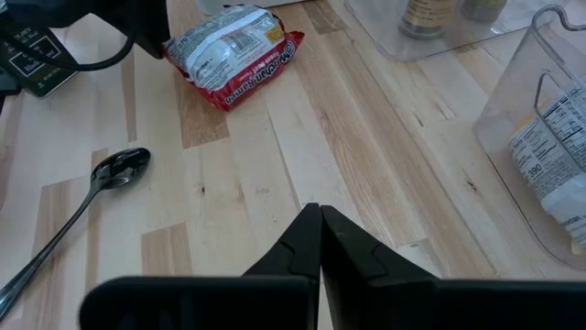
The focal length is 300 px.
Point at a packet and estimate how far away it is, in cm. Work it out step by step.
Position in the image: (233, 53)
Edges: (189, 82), (276, 17)
Size in pixels = sqrt((276 - 189)^2 + (82 - 17)^2) = 109 px
Real size: about 11.5 cm
Distance = focal length * real size / size in pixels = 300 * 11.5 / 109 = 31.7 cm
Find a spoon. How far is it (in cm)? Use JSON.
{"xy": [121, 169], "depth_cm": 26.3}
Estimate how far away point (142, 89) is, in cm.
32.7
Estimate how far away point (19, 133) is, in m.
0.302
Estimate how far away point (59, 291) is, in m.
0.224
